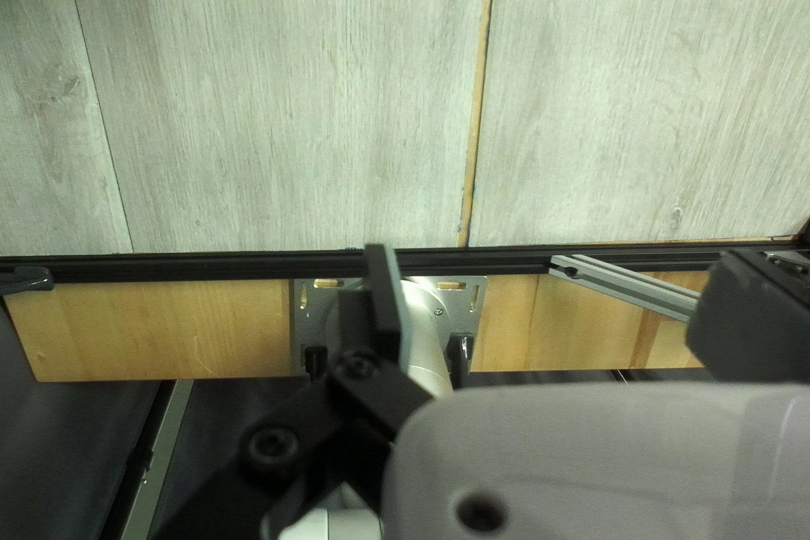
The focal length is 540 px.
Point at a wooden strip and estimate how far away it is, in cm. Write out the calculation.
Position in the image: (185, 329)
Opposite edges: (18, 333), (289, 327)
Apparent span = √((289 - 18)² + (333 - 327)²) = 271 px
Actual span ≈ 28.4 cm
Depth = focal length × actual span / apparent span = 540 × 28.4 / 271 = 56.6 cm
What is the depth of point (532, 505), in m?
0.065
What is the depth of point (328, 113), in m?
0.444
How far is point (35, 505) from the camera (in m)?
0.549
